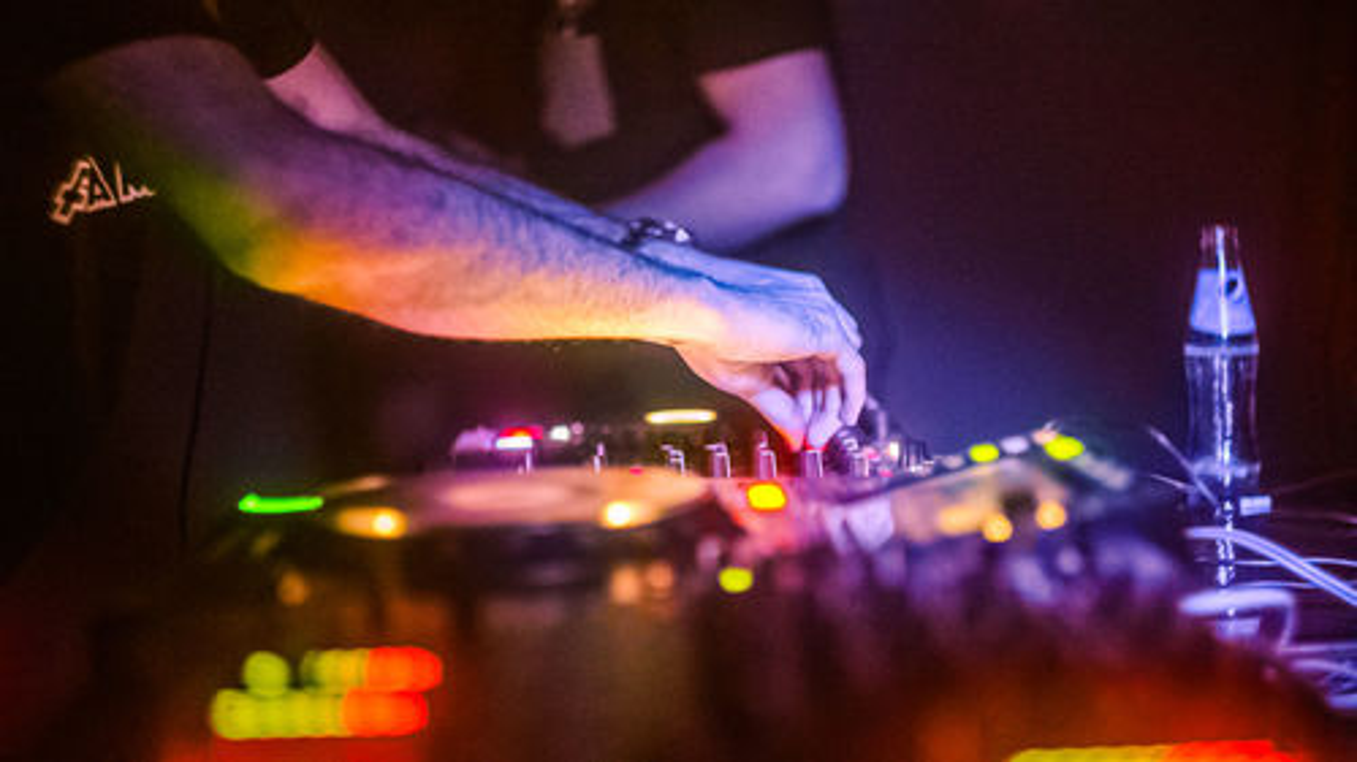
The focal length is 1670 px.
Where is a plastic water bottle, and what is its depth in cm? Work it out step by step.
Pixel: (1222, 375)
Edge pixels: (1217, 226), (1228, 524)
Size in the image = sqrt((1228 - 1217)^2 + (524 - 226)^2) = 298 px
True size ≈ 22.0 cm
Depth = focal length * true size / size in the image = 1670 * 22.0 / 298 = 123.3 cm
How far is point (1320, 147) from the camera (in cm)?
123.8
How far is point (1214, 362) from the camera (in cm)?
123.5
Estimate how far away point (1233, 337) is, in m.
1.219
